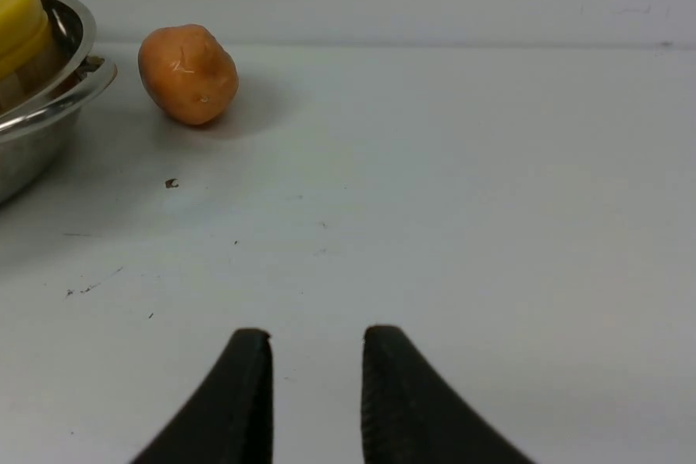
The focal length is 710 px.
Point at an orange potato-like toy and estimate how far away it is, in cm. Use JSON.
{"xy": [189, 79], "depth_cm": 44.5}
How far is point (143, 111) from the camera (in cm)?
50.6
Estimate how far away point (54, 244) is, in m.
0.39
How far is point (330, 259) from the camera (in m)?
0.37
